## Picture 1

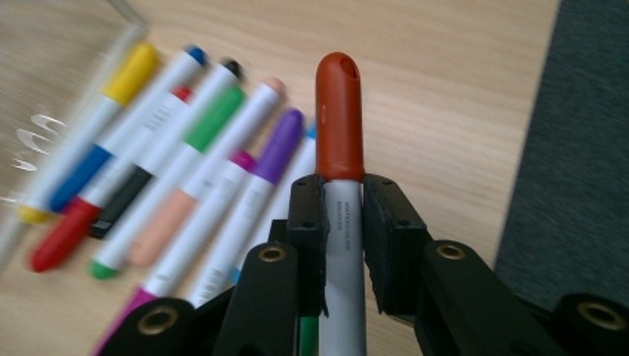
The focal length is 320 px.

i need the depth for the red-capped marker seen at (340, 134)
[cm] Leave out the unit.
11.6
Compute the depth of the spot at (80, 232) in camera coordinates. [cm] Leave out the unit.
18.6
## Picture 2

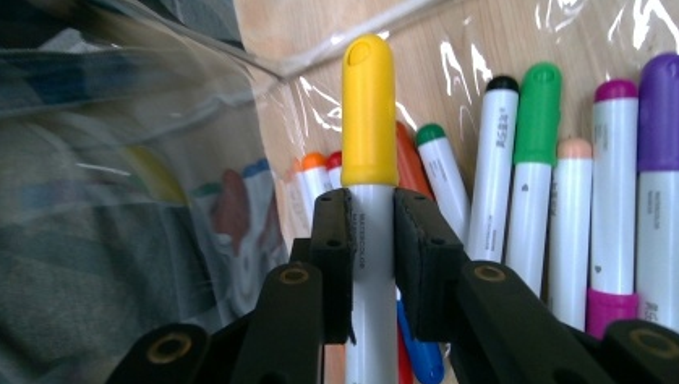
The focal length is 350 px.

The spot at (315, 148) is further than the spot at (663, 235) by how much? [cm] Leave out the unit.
6.9
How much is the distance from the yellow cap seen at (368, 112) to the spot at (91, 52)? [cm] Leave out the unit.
27.8
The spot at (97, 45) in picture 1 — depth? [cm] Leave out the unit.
24.3
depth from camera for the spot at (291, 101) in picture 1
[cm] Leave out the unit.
21.0
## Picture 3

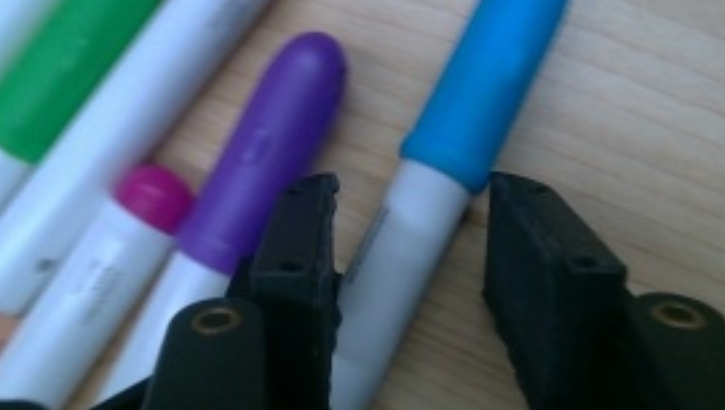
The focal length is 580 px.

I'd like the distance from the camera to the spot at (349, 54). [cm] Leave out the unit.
12.0
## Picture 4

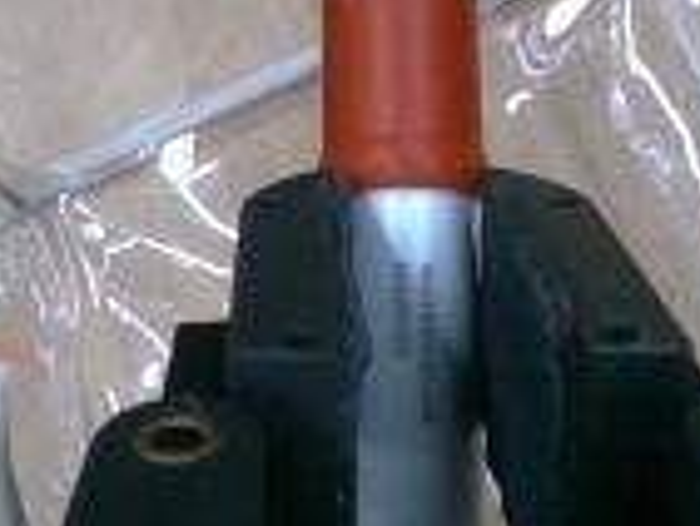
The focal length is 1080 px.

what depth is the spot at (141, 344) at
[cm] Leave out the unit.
29.9
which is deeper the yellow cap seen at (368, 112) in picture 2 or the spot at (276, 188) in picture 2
spot at (276, 188) in picture 2
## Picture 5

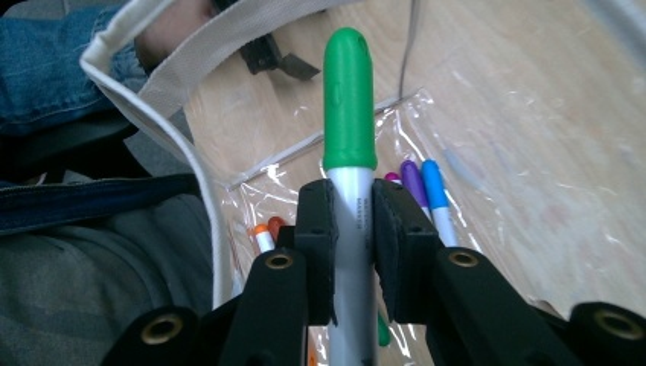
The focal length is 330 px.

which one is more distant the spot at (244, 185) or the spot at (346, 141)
spot at (244, 185)
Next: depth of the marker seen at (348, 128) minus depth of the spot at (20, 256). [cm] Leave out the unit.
-18.0
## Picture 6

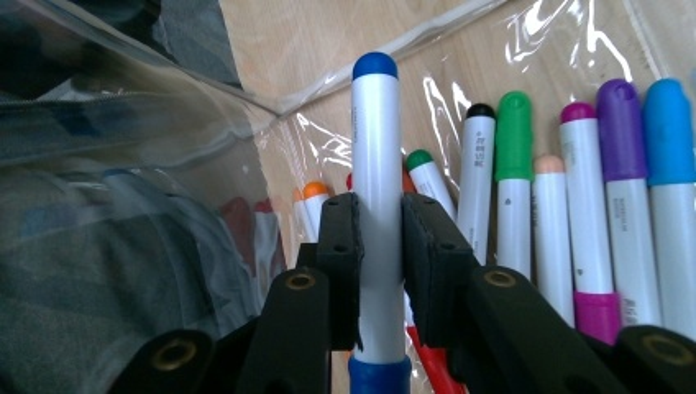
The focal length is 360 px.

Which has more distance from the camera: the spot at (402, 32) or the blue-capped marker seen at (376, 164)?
spot at (402, 32)
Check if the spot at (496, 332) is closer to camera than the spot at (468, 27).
yep
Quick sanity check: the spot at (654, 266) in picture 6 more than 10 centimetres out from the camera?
yep
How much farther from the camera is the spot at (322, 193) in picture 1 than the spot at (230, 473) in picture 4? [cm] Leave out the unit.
2.7
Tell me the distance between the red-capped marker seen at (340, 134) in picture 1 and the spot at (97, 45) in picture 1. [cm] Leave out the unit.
23.2
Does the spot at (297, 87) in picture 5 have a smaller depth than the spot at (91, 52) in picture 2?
nope
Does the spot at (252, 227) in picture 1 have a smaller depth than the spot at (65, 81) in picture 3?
nope
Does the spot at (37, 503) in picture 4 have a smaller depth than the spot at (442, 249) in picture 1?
nope
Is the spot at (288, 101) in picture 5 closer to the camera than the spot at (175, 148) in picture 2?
nope
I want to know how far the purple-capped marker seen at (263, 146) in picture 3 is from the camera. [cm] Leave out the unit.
10.5
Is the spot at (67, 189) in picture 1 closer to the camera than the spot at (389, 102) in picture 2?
nope
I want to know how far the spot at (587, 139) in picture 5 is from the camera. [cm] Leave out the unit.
30.5
